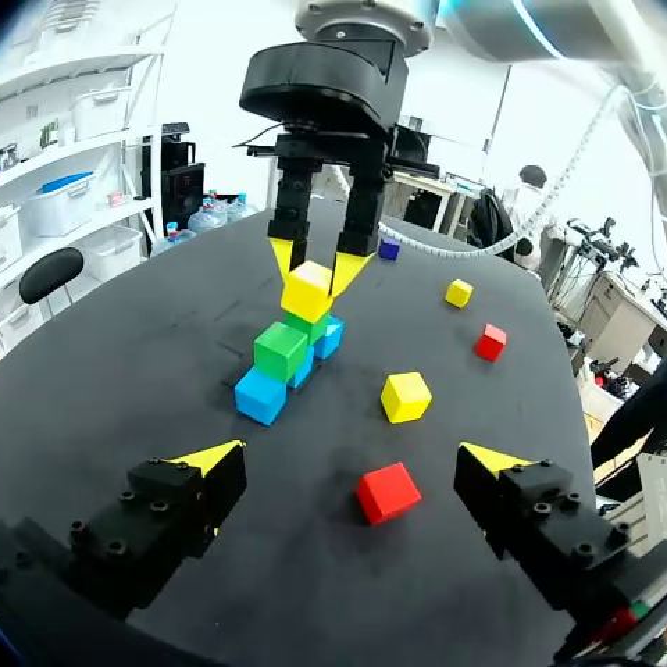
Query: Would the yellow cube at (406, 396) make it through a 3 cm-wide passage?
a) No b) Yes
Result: a
